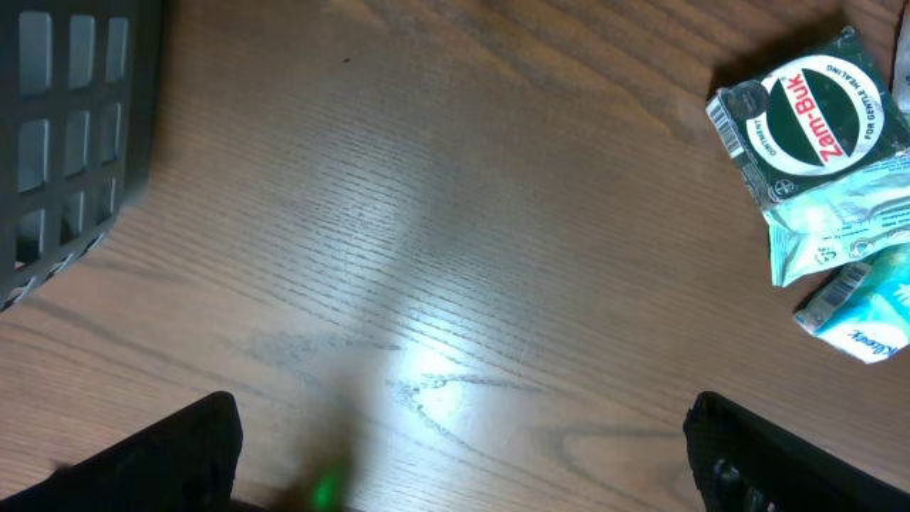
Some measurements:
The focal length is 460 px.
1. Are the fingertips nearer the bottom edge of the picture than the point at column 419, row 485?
Nope.
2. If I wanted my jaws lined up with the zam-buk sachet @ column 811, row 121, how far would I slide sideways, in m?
Should be 0.165 metres to the right.
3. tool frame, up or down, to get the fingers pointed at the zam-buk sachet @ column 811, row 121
Go up.
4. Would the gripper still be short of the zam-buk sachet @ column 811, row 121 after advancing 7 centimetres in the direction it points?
yep
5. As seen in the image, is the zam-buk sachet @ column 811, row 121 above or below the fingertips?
In the image, the zam-buk sachet @ column 811, row 121 is above the fingertips.
